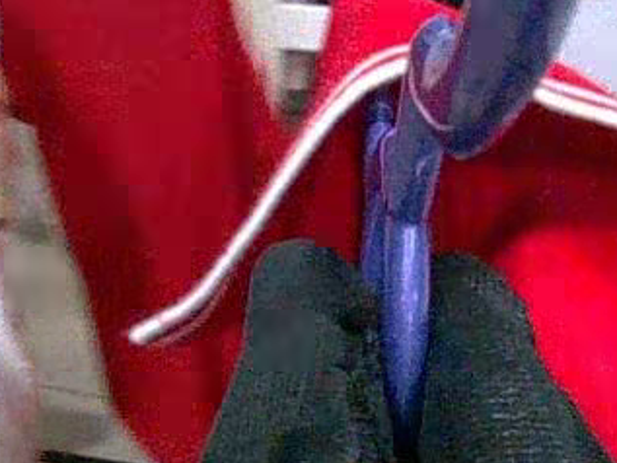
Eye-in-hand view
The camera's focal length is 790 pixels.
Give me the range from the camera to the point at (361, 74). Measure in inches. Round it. 4
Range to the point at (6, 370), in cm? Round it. 75
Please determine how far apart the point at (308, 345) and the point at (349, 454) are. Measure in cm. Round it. 1
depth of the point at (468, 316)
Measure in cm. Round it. 7
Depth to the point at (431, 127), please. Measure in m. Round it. 0.07
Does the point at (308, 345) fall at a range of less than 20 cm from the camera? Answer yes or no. Yes.
